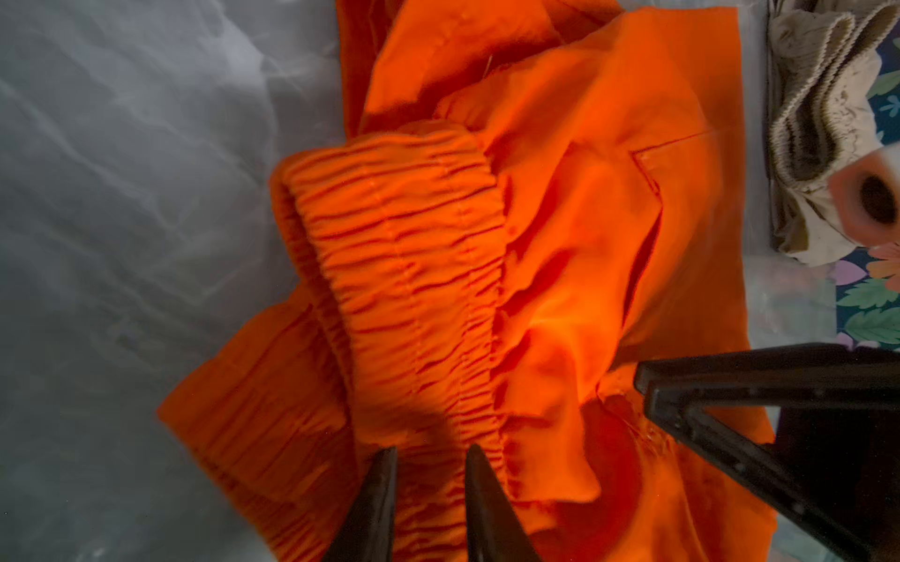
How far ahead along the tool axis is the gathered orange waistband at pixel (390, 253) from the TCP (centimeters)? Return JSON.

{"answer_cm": 1.1}

